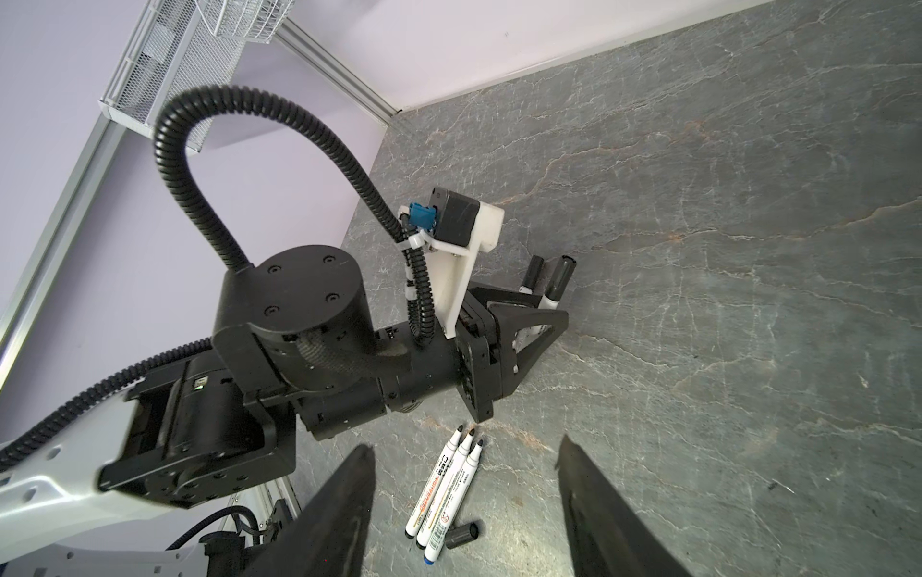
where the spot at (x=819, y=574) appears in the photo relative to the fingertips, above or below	below
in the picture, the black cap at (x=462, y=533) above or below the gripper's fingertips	below
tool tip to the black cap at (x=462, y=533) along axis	10.9 centimeters
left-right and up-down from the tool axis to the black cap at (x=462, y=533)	left by 0.2 centimeters and down by 25.1 centimeters
